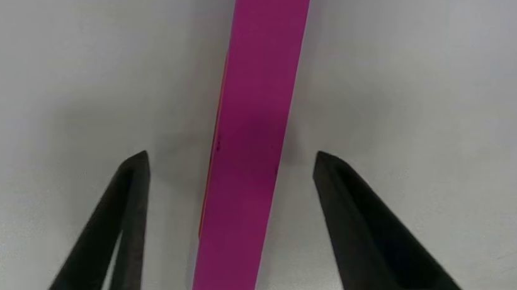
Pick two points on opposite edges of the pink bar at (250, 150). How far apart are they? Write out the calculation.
Physical span ≈ 1.9 cm
Edge pixels: (212, 144), (279, 156)
Apparent span = √((279 − 212)² + (156 − 144)²) = 68 px
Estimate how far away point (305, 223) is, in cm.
13.7
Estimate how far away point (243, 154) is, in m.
0.116
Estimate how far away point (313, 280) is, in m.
0.142
